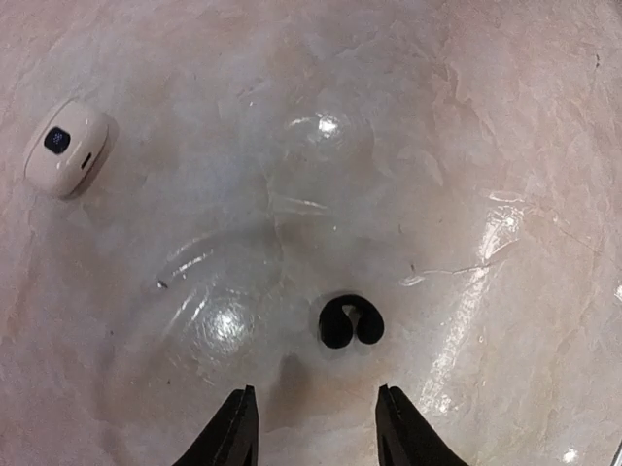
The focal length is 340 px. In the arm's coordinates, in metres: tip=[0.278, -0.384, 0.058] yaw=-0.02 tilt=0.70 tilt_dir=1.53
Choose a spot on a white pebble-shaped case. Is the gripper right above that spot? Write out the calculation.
White pebble-shaped case: pixel (68, 148)
Spot straight below the gripper: (314, 377)
Gap right in the image ~ -0.118 m
Gap up in the image ~ 0.103 m
Image right, in the arm's axes = (cos(yaw), sin(yaw)) = (cos(-0.02), sin(-0.02)) = (1.000, -0.020)
Image up, in the arm's axes = (-sin(yaw), cos(yaw)) = (0.020, 1.000)
Move = gap right * image right + gap up * image up = -0.118 * (1.000, -0.020) + 0.103 * (0.020, 1.000) = (-0.116, 0.105) m
Target = tip + move = (0.278, -0.384) + (-0.116, 0.105) = (0.162, -0.279) m
Distance to move = sqrt((-0.116)**2 + 0.105**2) = 0.156 m
Lined up (within 0.02 m)? 0.156 >= 0.02, so no
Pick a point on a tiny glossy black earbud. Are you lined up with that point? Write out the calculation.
Tiny glossy black earbud: pixel (347, 323)
Spot straight below the gripper: (314, 377)
Gap right in the image ~ 0.015 m
Gap up in the image ~ 0.023 m
Image right, in the arm's axes = (cos(yaw), sin(yaw)) = (cos(-0.02), sin(-0.02)) = (1.000, -0.020)
Image up, in the arm's axes = (-sin(yaw), cos(yaw)) = (0.020, 1.000)
Move = gap right * image right + gap up * image up = 0.015 * (1.000, -0.020) + 0.023 * (0.020, 1.000) = (0.015, 0.023) m
Target = tip + move = (0.278, -0.384) + (0.015, 0.023) = (0.293, -0.361) m
Distance to move = sqrt(0.015**2 + 0.023**2) = 0.027 m
Lined up (within 0.02 m)? 0.027 >= 0.02, so no
